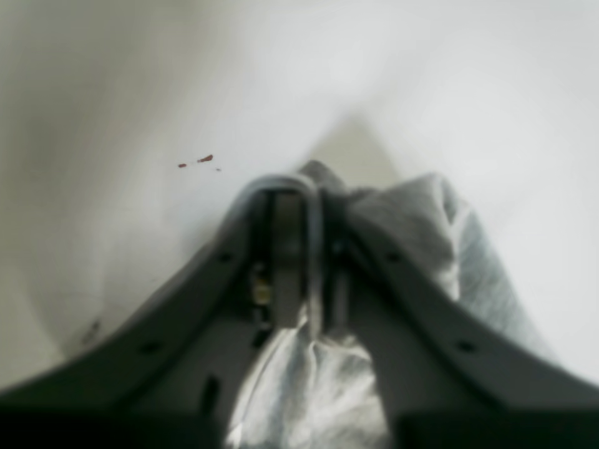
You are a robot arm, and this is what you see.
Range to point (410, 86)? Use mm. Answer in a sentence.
The range from the camera to point (410, 86) is 265 mm.
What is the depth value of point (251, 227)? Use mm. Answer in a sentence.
The depth of point (251, 227) is 96 mm.
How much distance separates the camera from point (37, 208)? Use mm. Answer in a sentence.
The picture puts point (37, 208) at a depth of 215 mm.
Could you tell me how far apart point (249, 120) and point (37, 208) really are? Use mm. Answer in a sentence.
Point (249, 120) and point (37, 208) sit about 144 mm from each other.
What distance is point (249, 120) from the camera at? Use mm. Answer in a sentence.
From the viewpoint of this photo, point (249, 120) is 244 mm away.
